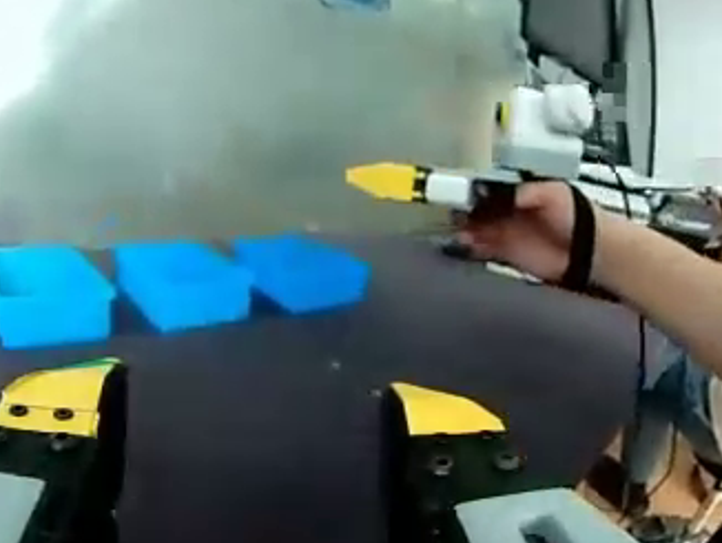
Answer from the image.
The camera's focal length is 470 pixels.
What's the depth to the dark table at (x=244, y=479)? 27 cm.
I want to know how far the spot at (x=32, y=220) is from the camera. 60 cm.
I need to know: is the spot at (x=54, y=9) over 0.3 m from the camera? Yes.
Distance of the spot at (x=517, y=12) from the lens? 136 cm.
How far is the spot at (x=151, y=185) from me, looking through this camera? 72 cm.
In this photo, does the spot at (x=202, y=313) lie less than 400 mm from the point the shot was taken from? No.
